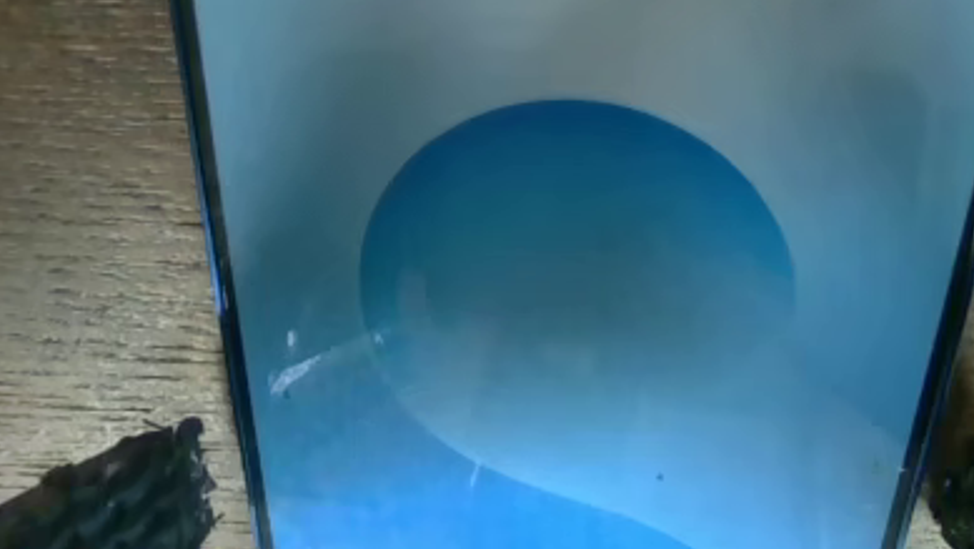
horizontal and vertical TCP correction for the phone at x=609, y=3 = right: 0.2 cm and up: 5.6 cm
